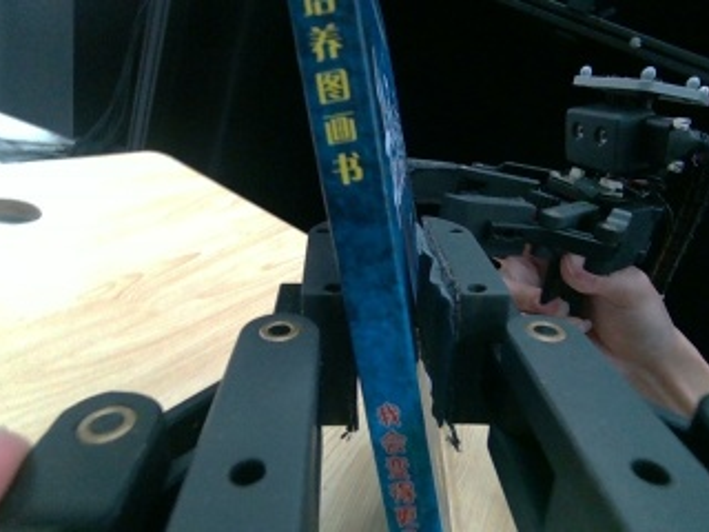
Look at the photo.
pixel (572,369) depth (from camera)	6.6 centimeters
pixel (572,369) to pixel (120,273) dist	40.4 centimeters
camera-nearest of pixel (537,32) and pixel (264,191)	pixel (537,32)
deeper of pixel (120,273) and pixel (313,353)	pixel (120,273)
pixel (74,131) vs pixel (140,338) nearer	pixel (140,338)
distance from pixel (537,32) to pixel (313,353)	115.5 centimeters
